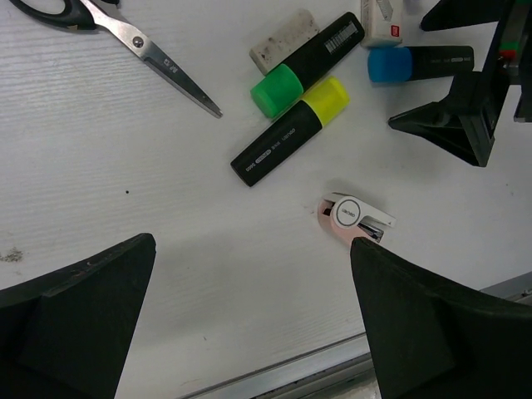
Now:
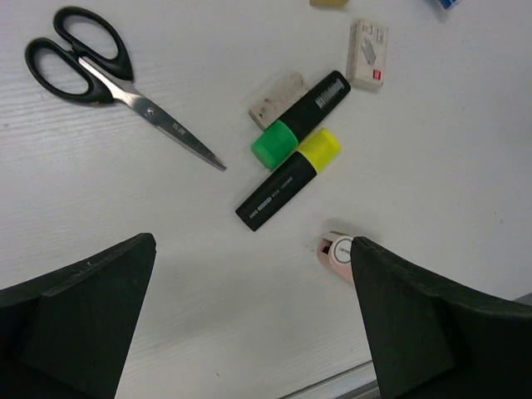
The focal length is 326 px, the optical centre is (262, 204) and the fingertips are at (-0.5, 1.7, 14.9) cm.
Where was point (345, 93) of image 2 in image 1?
[358, 39]
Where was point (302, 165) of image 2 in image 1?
[307, 116]
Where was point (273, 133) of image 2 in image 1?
[276, 77]
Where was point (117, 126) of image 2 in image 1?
[99, 58]
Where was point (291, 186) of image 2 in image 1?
[294, 139]
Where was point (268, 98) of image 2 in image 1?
[272, 37]
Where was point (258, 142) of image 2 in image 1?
[259, 87]
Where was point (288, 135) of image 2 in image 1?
[293, 80]
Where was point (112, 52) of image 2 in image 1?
out of view
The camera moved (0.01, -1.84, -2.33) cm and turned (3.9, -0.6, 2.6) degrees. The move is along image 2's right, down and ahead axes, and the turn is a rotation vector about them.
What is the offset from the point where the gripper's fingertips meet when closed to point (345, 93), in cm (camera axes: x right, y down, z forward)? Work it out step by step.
In image 1: (358, 39)
Lens distortion: small
With the camera's turn undone = (358, 39) rotated by (-3.9, 0.6, -2.6) degrees = (352, 61)
Shift in y = 61 - 93 = -32 px
Pixels from centre = 61 - 204 = -143 px
Depth = (focal length × move down - pixels from centre × move ahead) / shift = (326 × (-1.84) - (-143) × (-2.33)) / (-32) = (-599.84 - 333.19) / (-32) = -933.03 / (-32) = 29.2 cm
Right of the camera = (x - centre x) × depth / focal length = (345 - 262) × 29.2 / 326 = 7.4 cm
Down from the camera = (y - centre y) × depth / focal length = (93 - 204) × 29.2 / 326 = -9.9 cm
From the fingertips = (right, down, depth) - fingertips = (7.4, -9.9, 29.2) - (-0.5, 1.7, 14.9) = (7.9, -11.6, 14.3) cm
Between the fingers? no
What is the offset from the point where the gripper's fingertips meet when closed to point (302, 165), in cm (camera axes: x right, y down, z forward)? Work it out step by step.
In image 1: (307, 116)
Lens distortion: small
With the camera's turn undone = (307, 116) rotated by (-3.9, 0.6, -2.6) degrees = (306, 137)
Shift in y = 137 - 165 = -28 px
Pixels from centre = 137 - 204 = -67 px
Depth = (focal length × move down - pixels from centre × move ahead) / shift = (326 × (-1.84) - (-67) × (-2.33)) / (-28) = (-599.84 - 156.11) / (-28) = -755.95 / (-28) = 27.0 cm
Right of the camera = (x - centre x) × depth / focal length = (302 - 262) × 27.0 / 326 = 3.3 cm
Down from the camera = (y - centre y) × depth / focal length = (165 - 204) × 27.0 / 326 = -3.2 cm
From the fingertips = (right, down, depth) - fingertips = (3.3, -3.2, 27.0) - (-0.5, 1.7, 14.9) = (3.8, -4.9, 12.1) cm
Between the fingers? no
